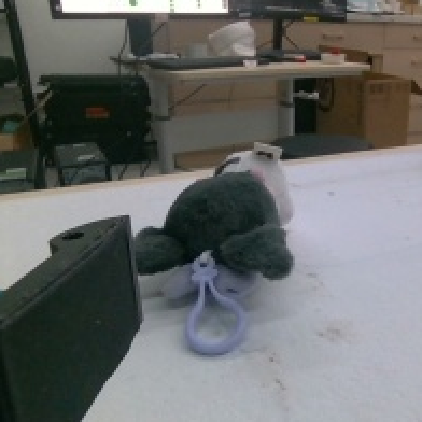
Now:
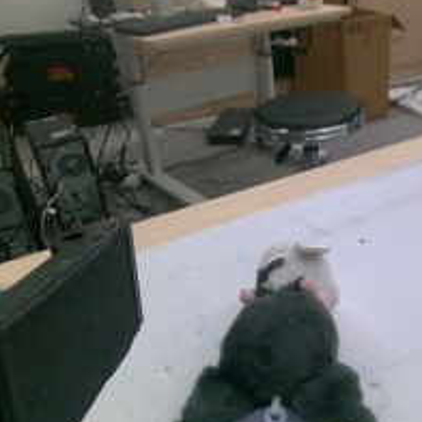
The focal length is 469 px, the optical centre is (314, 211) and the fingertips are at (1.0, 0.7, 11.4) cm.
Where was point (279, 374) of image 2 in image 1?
[211, 224]
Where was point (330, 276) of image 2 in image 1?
[283, 183]
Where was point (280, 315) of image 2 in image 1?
[223, 181]
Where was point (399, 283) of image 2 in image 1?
[357, 219]
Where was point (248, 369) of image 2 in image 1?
[184, 216]
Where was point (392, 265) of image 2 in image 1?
[354, 208]
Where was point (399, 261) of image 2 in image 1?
[362, 207]
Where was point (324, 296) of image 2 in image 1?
[272, 190]
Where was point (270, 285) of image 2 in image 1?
[222, 173]
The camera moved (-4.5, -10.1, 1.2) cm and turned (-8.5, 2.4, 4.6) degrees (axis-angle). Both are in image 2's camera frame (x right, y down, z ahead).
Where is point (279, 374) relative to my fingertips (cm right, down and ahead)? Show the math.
In image 1: (211, 224)
Lens distortion: small
With the camera's turn undone = (211, 224) rotated by (8.5, -2.4, -4.6) degrees = (188, 163)
Parallax in y = 163 - 374 = -211 px
Pixels from centre = 163 - 211 = -48 px
Depth = (focal length * move down - pixels from centre * move ahead) / parallax = (469 * (-10.1) - (-48) * 1.2) / (-211) = (-4736.9 - (-57.6)) / (-211) = -4679.3 / (-211) = 22.2 cm
Right of the camera = (x - centre x) * depth / focal length = (279 - 314) * 22.2 / 469 = -1.7 cm
Down from the camera = (y - centre y) * depth / focal length = (374 - 211) * 22.2 / 469 = 7.7 cm
Offset = (right, down, depth) - fingertips = (-1.7, 7.7, 22.2) - (1.0, 0.7, 11.4) = (-2.7, 7.0, 10.8) cm
Would the fingertips close on that exact spot? no
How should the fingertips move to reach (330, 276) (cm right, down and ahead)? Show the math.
In image 1: (283, 183)
Lens distortion: small
With the camera's turn undone = (283, 183) rotated by (8.5, -2.4, -4.6) degrees = (257, 115)
Parallax in y = 115 - 276 = -161 px
Pixels from centre = 115 - 211 = -96 px
Depth = (focal length * move down - pixels from centre * move ahead) / parallax = (469 * (-10.1) - (-96) * 1.2) / (-161) = (-4736.9 - (-115.2)) / (-161) = -4621.7 / (-161) = 28.7 cm
Right of the camera = (x - centre x) * depth / focal length = (330 - 314) * 28.7 / 469 = 1.0 cm
Down from the camera = (y - centre y) * depth / focal length = (276 - 211) * 28.7 / 469 = 4.0 cm
Offset = (right, down, depth) - fingertips = (1.0, 4.0, 28.7) - (1.0, 0.7, 11.4) = (0.0, 3.3, 17.3) cm
Would the fingertips close on that exact spot? no
